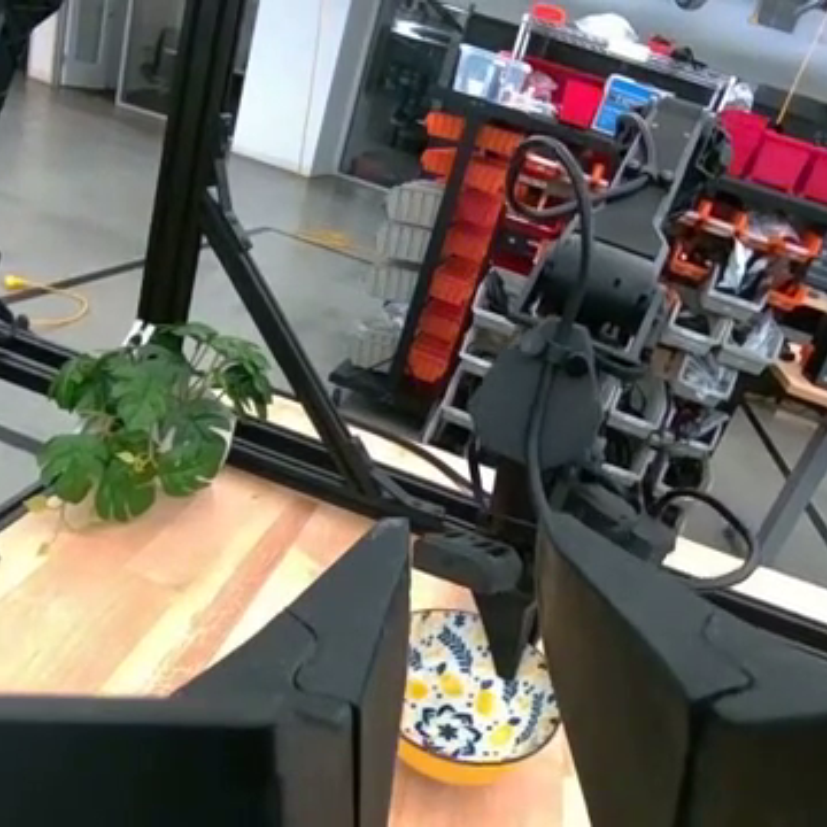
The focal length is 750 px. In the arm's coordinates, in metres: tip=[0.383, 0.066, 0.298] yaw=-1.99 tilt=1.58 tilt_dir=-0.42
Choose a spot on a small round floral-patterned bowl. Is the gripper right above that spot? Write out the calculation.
Small round floral-patterned bowl: at (478, 720)
Going straight down, the gripper lands: below the image
Offset right in the image ≈ 0.110 m
Offset up in the image ≈ 0.265 m
Image right, in the arm's axes = (cos(yaw), sin(yaw)) = (cos(-1.99), sin(-1.99)) = (-0.407, -0.913)
Image up, in the arm's axes = (-sin(yaw), cos(yaw)) = (0.913, -0.407)
Move = offset right × image right + offset up × image up = 0.110 × (-0.407, -0.913) + 0.265 × (0.913, -0.407) = (0.197, -0.208) m
Goal = tip + move = (0.383, 0.066) + (0.197, -0.208) = (0.580, -0.142) m
Length of the move = √(0.197² + (-0.208)²) = 0.286 m
Lined up (within 0.02 m)? 0.286 ≥ 0.02, so no
